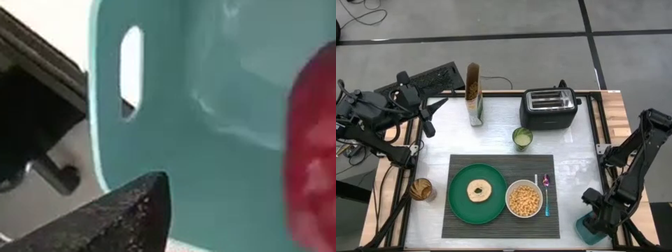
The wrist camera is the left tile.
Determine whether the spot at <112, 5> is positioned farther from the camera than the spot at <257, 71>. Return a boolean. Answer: False
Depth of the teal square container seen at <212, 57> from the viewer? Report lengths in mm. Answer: 223 millimeters.
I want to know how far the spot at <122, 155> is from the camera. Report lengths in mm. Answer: 204 millimeters.
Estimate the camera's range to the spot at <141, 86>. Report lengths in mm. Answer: 212 millimeters.
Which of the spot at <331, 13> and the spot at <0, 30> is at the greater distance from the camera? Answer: The spot at <0, 30>.
